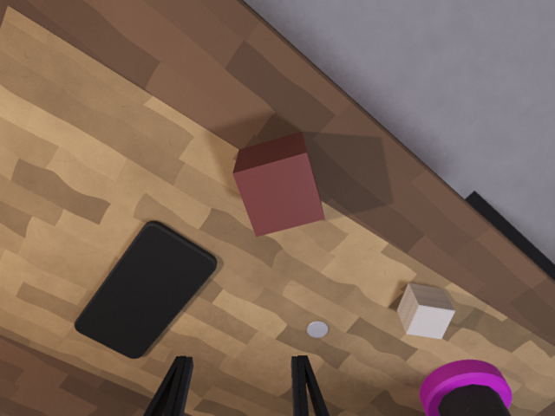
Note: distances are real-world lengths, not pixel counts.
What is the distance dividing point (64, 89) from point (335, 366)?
357 mm

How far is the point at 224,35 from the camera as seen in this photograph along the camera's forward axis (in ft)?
0.939

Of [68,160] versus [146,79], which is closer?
[146,79]

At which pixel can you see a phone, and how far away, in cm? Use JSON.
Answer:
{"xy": [146, 290], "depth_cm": 37.3}

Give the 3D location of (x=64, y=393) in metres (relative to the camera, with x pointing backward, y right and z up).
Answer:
(-0.445, -0.232, -0.202)

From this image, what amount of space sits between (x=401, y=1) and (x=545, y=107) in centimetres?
46.7

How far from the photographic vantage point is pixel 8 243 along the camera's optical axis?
360 mm

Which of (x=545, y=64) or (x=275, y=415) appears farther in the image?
(x=545, y=64)

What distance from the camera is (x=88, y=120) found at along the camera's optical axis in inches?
12.28

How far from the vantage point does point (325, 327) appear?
15.76 inches

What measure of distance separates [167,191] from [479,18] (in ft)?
3.076

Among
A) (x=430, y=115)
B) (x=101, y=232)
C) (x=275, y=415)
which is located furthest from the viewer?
(x=430, y=115)

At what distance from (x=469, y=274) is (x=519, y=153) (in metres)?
0.891

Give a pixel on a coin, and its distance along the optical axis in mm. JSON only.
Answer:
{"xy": [317, 328], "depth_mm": 401}

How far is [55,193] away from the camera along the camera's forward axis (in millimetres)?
339

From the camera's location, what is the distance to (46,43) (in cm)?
28.8

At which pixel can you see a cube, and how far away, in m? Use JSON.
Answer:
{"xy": [425, 311], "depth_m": 0.352}

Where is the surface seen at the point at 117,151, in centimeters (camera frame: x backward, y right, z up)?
(-32.3, -12.7, 4.5)

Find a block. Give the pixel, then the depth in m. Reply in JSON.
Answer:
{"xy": [277, 185], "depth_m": 0.279}

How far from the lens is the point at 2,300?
388 millimetres

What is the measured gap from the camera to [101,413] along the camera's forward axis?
46.0cm
